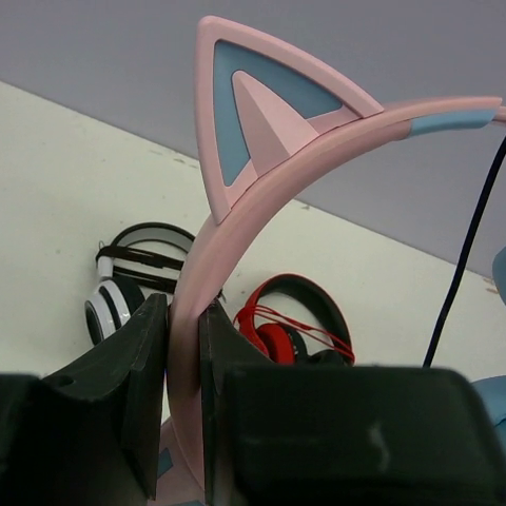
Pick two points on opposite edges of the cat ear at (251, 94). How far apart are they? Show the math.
Physical span ≈ 4.2 cm
Edge pixels: (201, 21), (292, 154)
Apparent span = √((292 − 201)² + (154 − 21)²) = 161 px
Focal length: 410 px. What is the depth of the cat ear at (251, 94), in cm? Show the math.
Distance from the camera = focal length × physical span / apparent span = 410 × 4.2 / 161 = 10.7 cm
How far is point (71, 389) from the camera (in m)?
0.066
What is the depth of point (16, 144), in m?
0.582
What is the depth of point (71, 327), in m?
0.491
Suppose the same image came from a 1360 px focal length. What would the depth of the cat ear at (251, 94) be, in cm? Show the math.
Distance from the camera = focal length × physical span / apparent span = 1360 × 4.2 / 161 = 35.5 cm
